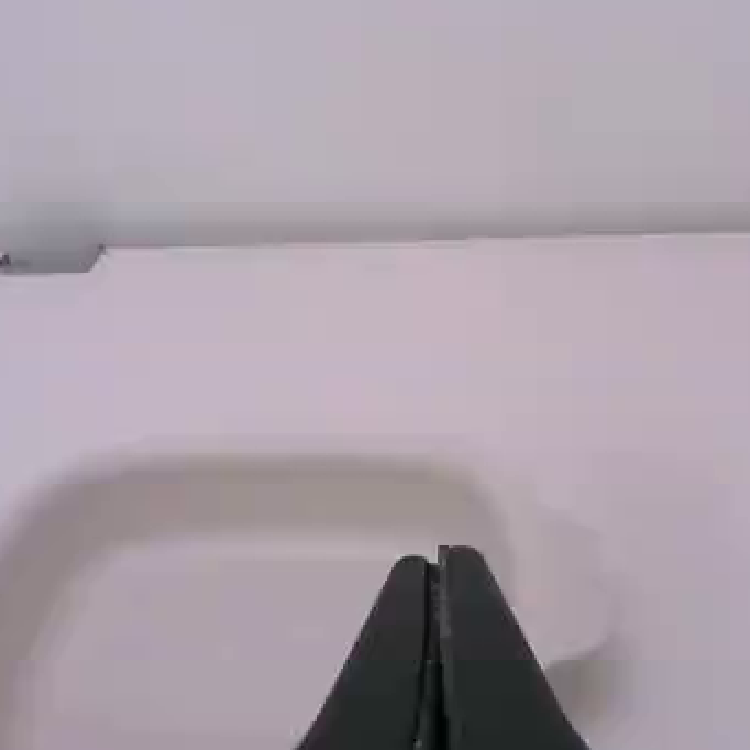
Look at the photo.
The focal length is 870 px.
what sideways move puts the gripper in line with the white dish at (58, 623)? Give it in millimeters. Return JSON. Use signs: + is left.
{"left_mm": 142}
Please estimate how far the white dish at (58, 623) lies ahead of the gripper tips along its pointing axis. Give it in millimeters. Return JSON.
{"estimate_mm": 162}
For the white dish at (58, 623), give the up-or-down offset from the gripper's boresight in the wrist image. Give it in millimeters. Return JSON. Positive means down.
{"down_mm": 182}
